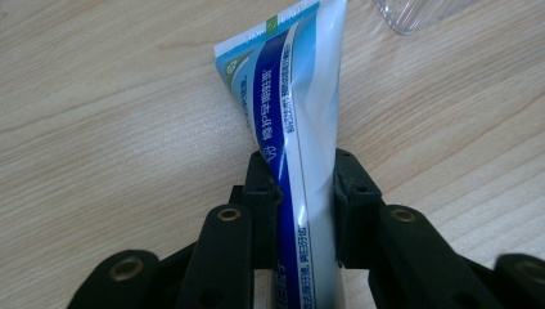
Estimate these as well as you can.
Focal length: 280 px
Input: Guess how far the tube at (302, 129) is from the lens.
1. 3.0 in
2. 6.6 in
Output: 1.
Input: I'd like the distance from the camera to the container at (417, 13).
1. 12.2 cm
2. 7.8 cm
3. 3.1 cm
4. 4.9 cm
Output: 1.
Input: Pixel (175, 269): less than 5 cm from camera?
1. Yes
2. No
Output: 2.
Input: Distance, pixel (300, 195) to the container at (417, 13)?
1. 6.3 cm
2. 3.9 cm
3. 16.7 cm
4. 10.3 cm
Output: 4.
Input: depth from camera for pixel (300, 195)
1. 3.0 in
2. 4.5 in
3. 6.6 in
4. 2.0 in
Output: 1.
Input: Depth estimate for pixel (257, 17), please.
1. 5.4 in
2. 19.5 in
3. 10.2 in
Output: 1.
